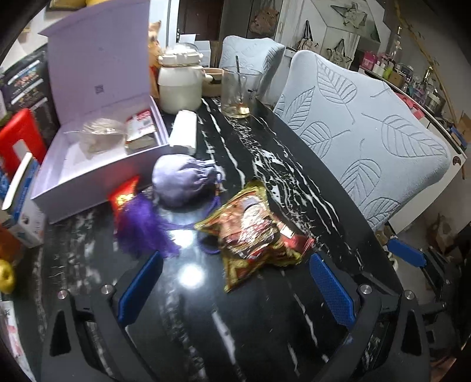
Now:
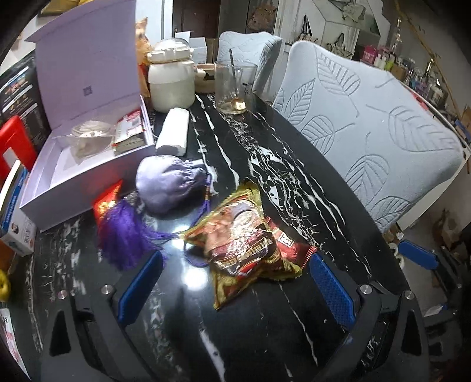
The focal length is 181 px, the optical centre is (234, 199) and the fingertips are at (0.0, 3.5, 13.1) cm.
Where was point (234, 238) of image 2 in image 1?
[244, 227]
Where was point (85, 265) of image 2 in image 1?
[99, 255]
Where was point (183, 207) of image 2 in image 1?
[194, 202]
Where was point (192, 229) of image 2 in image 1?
[206, 220]
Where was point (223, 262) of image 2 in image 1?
[235, 247]
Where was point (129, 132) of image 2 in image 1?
[142, 131]
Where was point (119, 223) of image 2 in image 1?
[138, 214]
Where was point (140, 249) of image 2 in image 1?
[158, 239]
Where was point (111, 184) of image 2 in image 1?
[128, 179]
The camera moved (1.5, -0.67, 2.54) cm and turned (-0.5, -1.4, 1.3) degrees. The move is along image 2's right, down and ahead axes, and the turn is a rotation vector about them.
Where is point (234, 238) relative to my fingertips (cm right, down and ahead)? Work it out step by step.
In image 1: (244, 227)
Lens distortion: too large to triangulate
Depth: about 14.4 cm
Right of the camera = (x - centre x) * depth / focal length = (234 - 234) * 14.4 / 181 = 0.0 cm
Down from the camera = (y - centre y) * depth / focal length = (238 - 199) * 14.4 / 181 = 3.1 cm
From the fingertips = (right, down, depth) - fingertips = (0.0, 3.1, 14.4) - (0.0, 3.5, 13.1) = (0.0, -0.4, 1.3) cm
Would closing now pinch that exact spot? maybe
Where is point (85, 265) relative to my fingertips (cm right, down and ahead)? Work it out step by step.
In image 1: (99, 255)
Lens distortion: too large to triangulate
Depth: about 14.0 cm
Right of the camera: about -16.7 cm
Down from the camera: about 7.5 cm
From the fingertips = (right, down, depth) - fingertips = (-16.7, 7.5, 14.0) - (0.0, 3.5, 13.1) = (-16.7, 4.0, 0.9) cm
Would closing now pinch that exact spot? no
